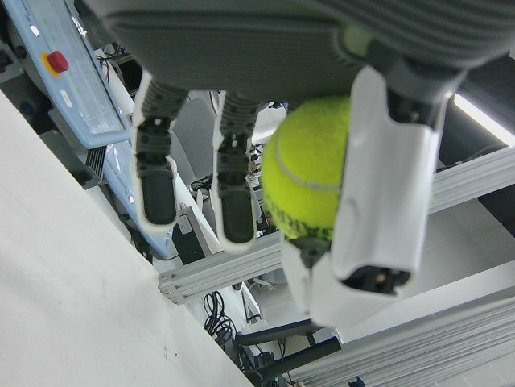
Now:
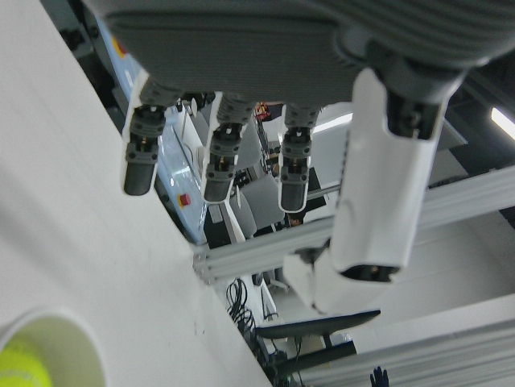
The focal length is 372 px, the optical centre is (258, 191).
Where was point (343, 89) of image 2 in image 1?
on the gripper
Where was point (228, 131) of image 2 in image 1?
moved
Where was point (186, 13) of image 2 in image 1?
on the gripper
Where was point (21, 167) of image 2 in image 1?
out of view
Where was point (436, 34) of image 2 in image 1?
on the gripper
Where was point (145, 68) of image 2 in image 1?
on the gripper
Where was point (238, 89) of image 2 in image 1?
on the gripper
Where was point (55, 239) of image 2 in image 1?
out of view
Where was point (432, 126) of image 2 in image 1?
on the gripper
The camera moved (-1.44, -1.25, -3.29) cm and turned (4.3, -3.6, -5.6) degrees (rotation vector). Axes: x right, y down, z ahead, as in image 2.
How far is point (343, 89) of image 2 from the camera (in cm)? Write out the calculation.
In image 1: it moves with the camera, so can't triangulate
Estimated depth ≈ 9.9 cm
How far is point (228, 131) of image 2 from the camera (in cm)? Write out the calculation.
In image 1: it moved, so can't triangulate
Estimated depth ≈ 20.9 cm
